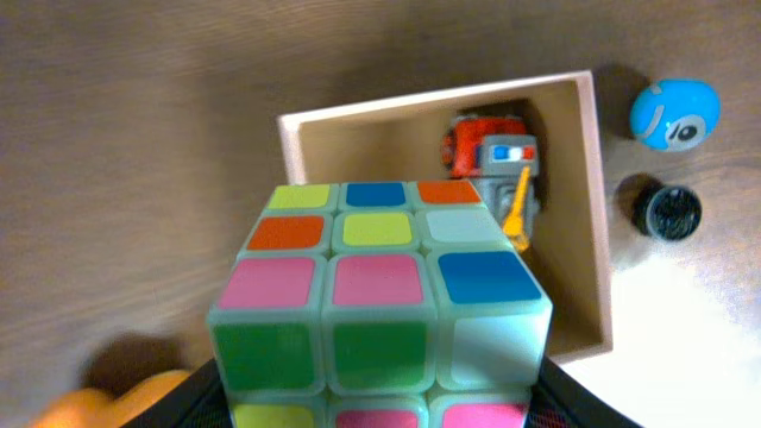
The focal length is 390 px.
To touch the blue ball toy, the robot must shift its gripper 9.0 in to the right, 0.7 in up and 9.1 in forward.
